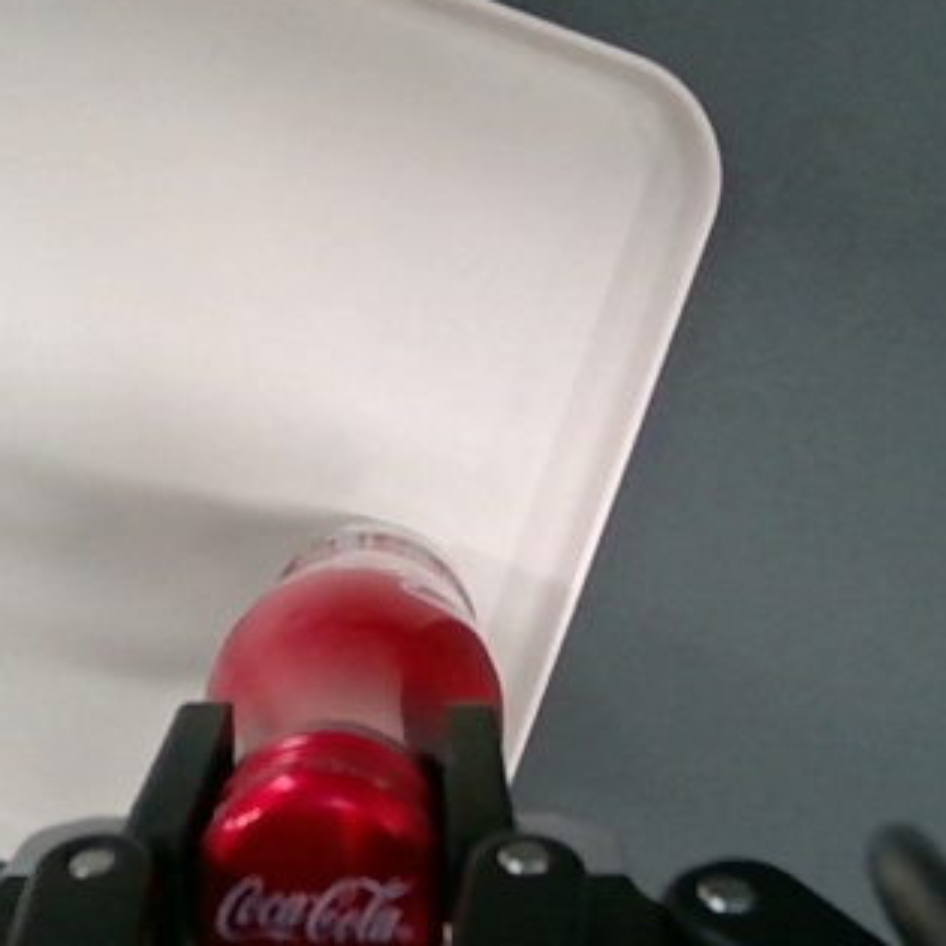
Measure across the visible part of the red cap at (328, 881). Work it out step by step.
Physical span ≈ 2.5 cm
Edge pixels: (203, 881), (438, 881)
Span in the image = 438 − 203 = 235 px
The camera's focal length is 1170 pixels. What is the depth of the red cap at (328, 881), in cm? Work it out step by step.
Distance from the camera = focal length × physical span ÷ span in the image = 1170 × 2.5 ÷ 235 = 12.4 cm
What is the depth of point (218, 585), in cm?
32.1
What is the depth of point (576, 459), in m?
0.33
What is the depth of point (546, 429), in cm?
32.5
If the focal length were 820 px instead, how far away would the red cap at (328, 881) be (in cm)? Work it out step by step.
Distance from the camera = focal length × physical span ÷ span in the image = 820 × 2.5 ÷ 235 = 8.7 cm
